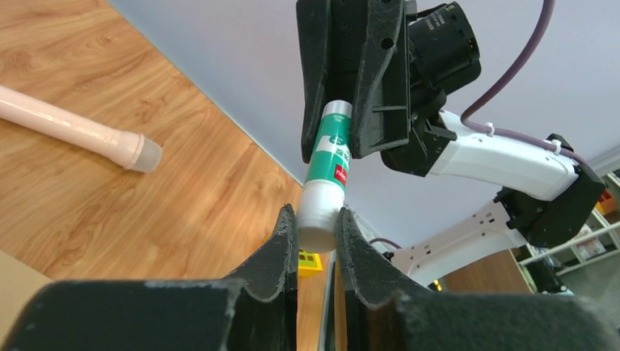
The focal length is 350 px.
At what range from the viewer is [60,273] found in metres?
0.348

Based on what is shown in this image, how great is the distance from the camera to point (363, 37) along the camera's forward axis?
232 mm

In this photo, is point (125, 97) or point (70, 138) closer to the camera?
point (70, 138)

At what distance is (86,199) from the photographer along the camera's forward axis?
0.409 meters

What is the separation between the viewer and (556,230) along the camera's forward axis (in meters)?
0.431

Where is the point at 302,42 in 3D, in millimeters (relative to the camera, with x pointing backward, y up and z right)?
(-226, 86, -5)

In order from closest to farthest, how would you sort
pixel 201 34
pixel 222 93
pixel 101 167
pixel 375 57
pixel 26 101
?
pixel 375 57
pixel 26 101
pixel 101 167
pixel 201 34
pixel 222 93

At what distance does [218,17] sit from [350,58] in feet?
1.816

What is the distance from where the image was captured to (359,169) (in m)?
0.846

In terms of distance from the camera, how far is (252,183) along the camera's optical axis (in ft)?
2.163

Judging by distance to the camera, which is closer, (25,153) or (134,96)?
(25,153)

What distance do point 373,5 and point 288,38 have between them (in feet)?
1.694

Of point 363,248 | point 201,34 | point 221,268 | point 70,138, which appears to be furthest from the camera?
point 201,34

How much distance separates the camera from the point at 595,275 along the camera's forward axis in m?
3.648

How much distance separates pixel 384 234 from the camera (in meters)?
0.946

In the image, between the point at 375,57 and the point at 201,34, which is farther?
the point at 201,34

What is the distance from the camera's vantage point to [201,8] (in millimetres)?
689

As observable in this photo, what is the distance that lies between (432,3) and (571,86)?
0.323 metres

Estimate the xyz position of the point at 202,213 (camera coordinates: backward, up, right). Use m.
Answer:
(-0.527, -0.057, -0.159)

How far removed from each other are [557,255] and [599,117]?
4.142 m

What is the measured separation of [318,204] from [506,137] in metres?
0.339

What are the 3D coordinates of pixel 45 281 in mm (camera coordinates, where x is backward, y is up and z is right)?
(-334, -99, -247)

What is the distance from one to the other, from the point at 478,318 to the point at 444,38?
0.306m
